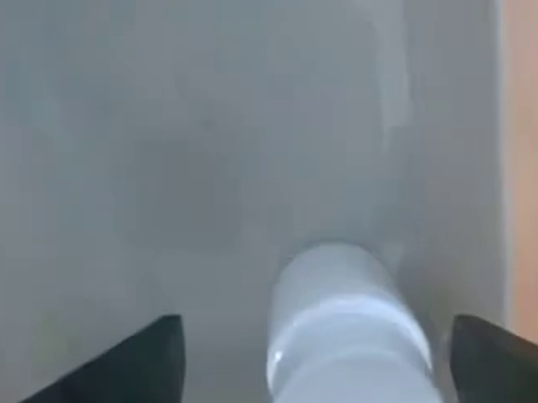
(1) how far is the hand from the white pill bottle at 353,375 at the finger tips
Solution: ~10 millimetres
